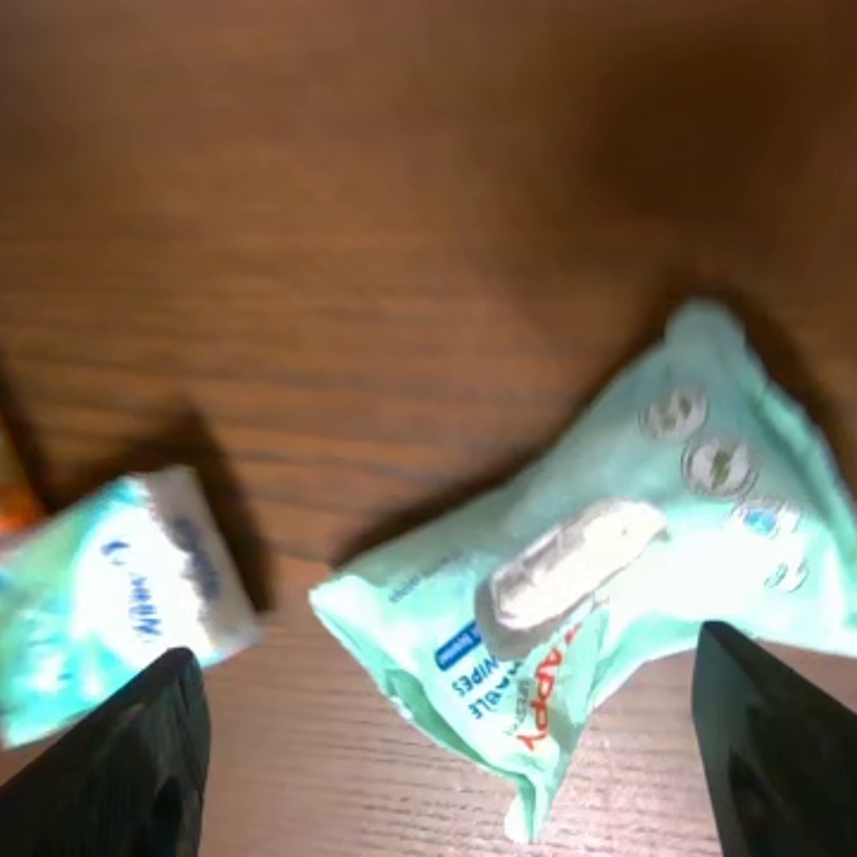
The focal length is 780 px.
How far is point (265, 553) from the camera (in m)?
0.219
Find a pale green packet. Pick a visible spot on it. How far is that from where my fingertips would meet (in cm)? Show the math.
Where the fingertips would meet: at (429, 708), depth ≈ 9.5 cm
Pale green packet: at (679, 522), depth ≈ 15.4 cm
Forward = object depth − fingertip depth = 15.4 − 9.5 = 5.9 cm
Right of the fingertips ≈ 5.0 cm
Down from the fingertips ≈ -1.5 cm
Straight-line distance = √(forward² + right² + down²) = √(5.9² + 5.0² + (-1.5)²) = 7.9 cm
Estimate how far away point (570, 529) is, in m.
0.161
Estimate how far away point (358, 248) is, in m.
0.207
